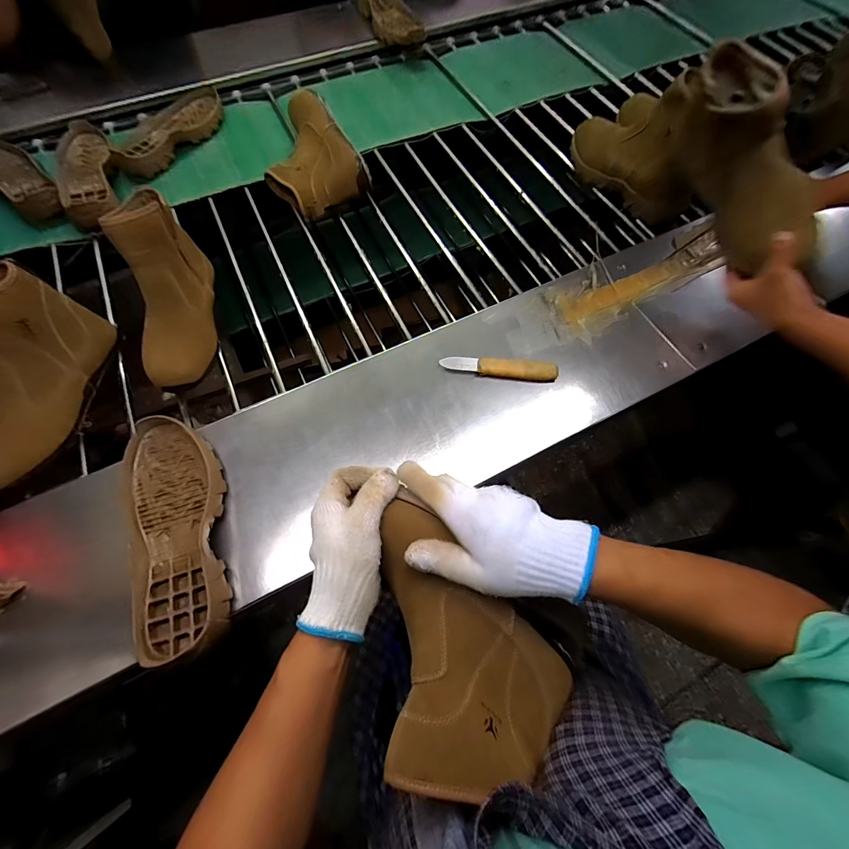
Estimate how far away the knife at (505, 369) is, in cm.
51.8
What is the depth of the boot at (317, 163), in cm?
69.4
